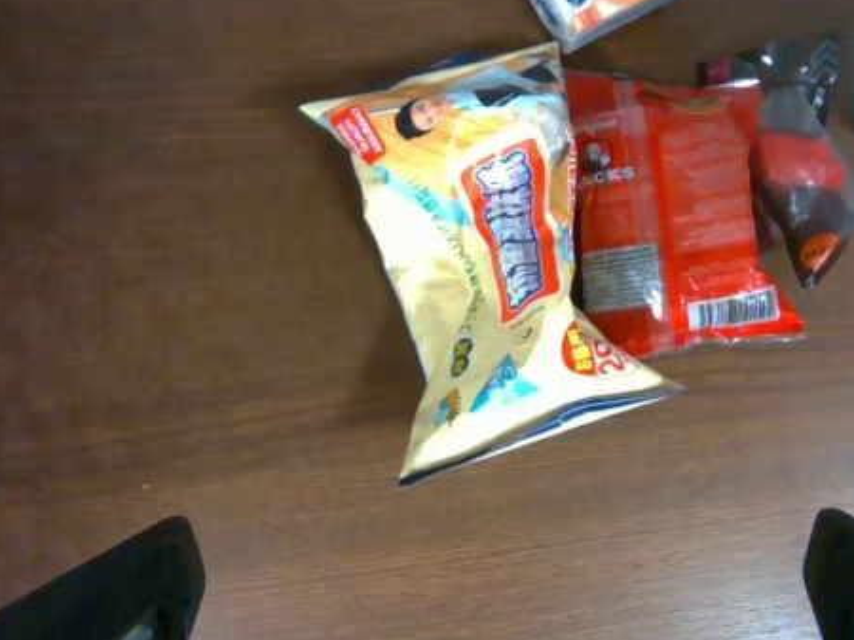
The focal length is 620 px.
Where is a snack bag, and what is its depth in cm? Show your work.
Position in the image: (458, 137)
Edge pixels: (418, 76), (541, 438)
Size in pixels = √((541 − 418)² + (438 − 76)²) = 382 px
Actual size ≈ 18.1 cm
Distance from the camera = focal length × actual size / size in pixels = 620 × 18.1 / 382 = 29.4 cm
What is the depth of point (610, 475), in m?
0.332
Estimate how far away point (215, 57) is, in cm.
32.9
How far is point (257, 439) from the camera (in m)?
0.314
